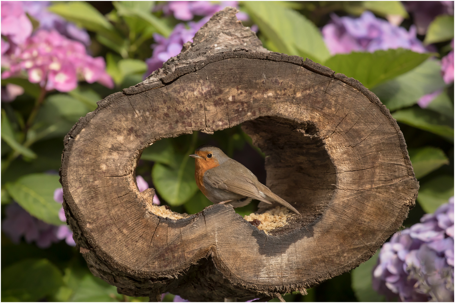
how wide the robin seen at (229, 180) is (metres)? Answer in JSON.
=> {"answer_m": 0.05}
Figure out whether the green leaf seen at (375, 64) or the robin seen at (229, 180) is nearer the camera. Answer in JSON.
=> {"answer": "robin"}
